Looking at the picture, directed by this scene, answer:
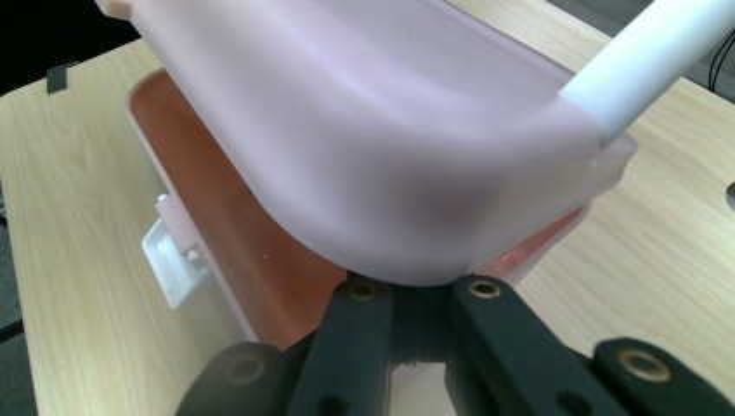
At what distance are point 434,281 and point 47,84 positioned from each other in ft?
1.76

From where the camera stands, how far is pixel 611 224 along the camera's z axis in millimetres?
290

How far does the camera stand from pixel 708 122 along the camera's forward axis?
13.04 inches

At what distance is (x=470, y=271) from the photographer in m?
0.08

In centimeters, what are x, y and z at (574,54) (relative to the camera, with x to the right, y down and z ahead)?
(21.7, -15.9, 39.0)

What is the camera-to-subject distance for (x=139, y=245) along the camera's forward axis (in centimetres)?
31.0

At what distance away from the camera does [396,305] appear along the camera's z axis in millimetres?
81

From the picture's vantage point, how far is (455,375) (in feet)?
0.25

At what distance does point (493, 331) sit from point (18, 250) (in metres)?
0.40

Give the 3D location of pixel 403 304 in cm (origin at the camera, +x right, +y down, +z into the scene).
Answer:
(0.8, 2.1, 8.1)

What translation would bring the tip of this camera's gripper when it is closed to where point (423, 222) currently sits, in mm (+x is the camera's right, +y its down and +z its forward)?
(2, -4, -43)

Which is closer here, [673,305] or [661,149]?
[673,305]

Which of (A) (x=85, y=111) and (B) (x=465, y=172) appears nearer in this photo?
(B) (x=465, y=172)

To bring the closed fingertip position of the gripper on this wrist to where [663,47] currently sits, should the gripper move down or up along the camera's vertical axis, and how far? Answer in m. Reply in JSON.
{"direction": "up", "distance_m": 0.041}

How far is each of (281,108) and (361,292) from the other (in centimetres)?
4.0

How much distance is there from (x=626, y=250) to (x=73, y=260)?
43.5 centimetres

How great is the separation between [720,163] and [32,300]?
1.844 ft

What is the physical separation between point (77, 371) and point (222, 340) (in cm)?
10.3

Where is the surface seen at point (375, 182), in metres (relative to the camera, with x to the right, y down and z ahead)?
(0.002, -0.004, 0.066)

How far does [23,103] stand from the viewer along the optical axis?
41.3cm

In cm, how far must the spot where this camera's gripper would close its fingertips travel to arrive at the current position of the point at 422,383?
17.1

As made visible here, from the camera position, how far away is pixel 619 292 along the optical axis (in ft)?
0.86

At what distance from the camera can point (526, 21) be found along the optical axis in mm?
423

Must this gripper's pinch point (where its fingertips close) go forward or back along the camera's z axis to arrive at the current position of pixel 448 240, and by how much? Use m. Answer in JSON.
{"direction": "back", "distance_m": 0.039}

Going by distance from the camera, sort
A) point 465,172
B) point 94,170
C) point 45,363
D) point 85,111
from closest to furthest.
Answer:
point 465,172, point 45,363, point 94,170, point 85,111

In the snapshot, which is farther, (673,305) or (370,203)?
(673,305)

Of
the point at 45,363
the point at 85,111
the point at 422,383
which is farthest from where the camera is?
the point at 85,111
